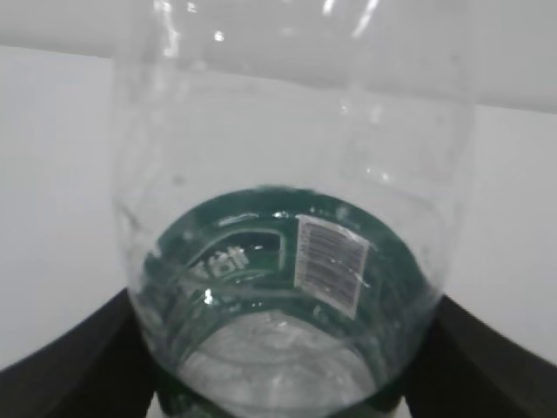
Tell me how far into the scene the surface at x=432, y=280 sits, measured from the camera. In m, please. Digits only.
0.195

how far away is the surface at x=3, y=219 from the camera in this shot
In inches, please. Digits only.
8.4

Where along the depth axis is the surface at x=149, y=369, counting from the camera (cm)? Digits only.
10.3

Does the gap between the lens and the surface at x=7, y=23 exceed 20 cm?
yes

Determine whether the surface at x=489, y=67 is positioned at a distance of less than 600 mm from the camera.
yes

